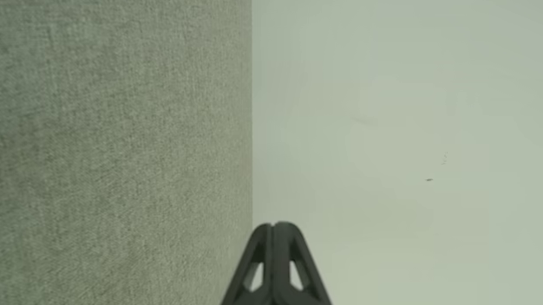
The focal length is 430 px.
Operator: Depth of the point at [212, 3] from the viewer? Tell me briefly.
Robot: The depth of the point at [212, 3] is 26 centimetres.
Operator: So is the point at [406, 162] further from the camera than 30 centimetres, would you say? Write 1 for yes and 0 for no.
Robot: 1
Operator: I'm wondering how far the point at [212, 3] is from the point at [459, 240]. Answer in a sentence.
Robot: The straight-line distance between the point at [459, 240] and the point at [212, 3] is 42 centimetres.
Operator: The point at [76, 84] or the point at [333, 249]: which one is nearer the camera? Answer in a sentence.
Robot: Of the point at [76, 84] and the point at [333, 249], the one in front from the camera's view is the point at [76, 84].
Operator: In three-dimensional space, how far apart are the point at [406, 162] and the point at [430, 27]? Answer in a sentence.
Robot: A straight line from the point at [406, 162] to the point at [430, 27] would be 15 centimetres long.
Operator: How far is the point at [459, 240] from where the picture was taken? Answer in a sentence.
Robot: Seen from the camera, the point at [459, 240] lies at a depth of 52 centimetres.
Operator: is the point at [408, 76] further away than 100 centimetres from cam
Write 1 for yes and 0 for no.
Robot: 0
